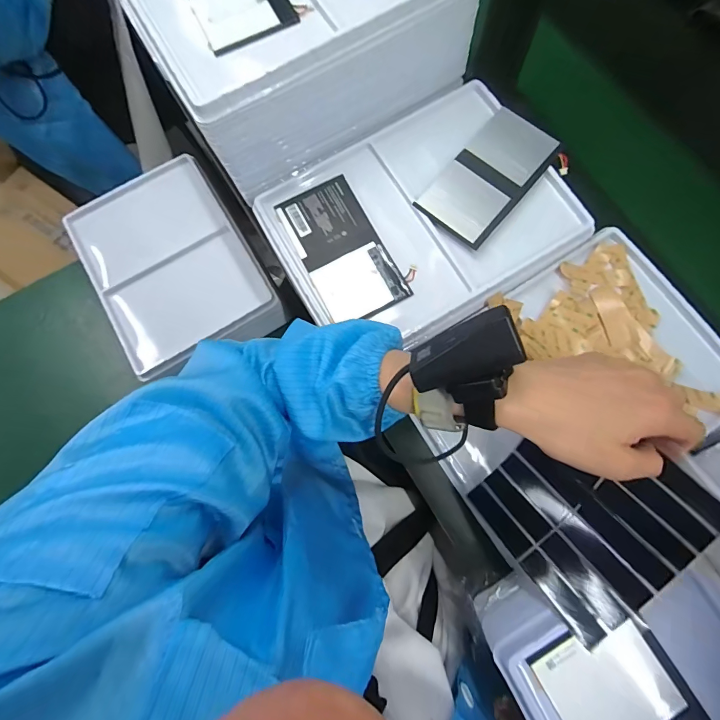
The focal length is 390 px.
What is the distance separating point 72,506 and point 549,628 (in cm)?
32.4

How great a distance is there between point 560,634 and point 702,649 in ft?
0.337

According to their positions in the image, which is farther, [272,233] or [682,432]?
[272,233]

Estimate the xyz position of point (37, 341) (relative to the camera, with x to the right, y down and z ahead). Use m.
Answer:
(-0.610, -0.037, 0.775)

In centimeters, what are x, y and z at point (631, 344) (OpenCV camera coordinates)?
(30.4, -1.8, 41.9)

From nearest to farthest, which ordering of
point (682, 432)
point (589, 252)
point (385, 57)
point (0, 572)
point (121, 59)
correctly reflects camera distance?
point (0, 572) < point (682, 432) < point (385, 57) < point (589, 252) < point (121, 59)

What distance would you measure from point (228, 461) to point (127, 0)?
495mm

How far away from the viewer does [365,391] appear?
29.2 centimetres

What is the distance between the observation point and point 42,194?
107.4 cm

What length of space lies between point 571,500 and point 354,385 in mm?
214

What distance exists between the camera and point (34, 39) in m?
0.620

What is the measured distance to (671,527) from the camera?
10.61 inches

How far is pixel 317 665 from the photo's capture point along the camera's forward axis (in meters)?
0.210

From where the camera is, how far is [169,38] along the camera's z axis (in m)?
0.382

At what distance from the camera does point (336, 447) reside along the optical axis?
0.544 m

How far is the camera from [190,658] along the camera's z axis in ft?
0.566

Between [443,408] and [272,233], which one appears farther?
[272,233]

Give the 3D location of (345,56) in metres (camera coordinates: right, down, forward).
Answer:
(-0.013, -0.309, 0.382)

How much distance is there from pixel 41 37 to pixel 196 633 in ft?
2.911

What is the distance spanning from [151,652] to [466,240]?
16.45 inches

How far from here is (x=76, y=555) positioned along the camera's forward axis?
18.1 cm

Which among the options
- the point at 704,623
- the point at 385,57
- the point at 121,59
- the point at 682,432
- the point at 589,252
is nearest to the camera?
the point at 682,432
